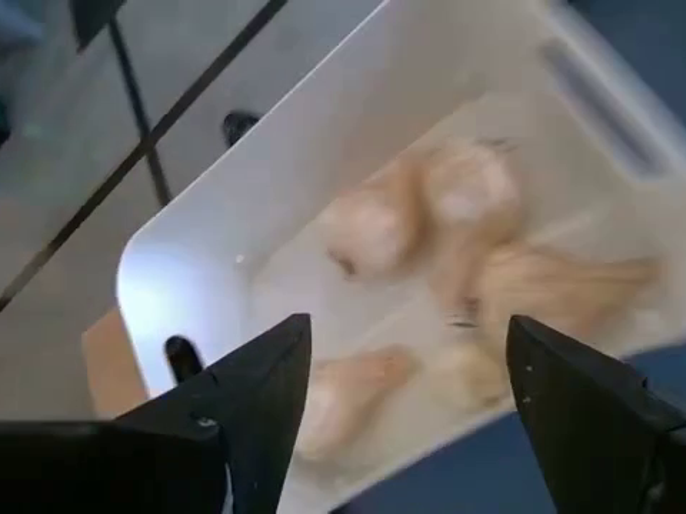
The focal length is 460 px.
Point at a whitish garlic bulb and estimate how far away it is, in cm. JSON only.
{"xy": [372, 219], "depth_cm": 20.0}
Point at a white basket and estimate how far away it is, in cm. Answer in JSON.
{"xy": [436, 73], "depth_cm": 19.6}
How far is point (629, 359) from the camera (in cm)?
18.5
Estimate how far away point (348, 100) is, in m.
0.190
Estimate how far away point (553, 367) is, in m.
0.084
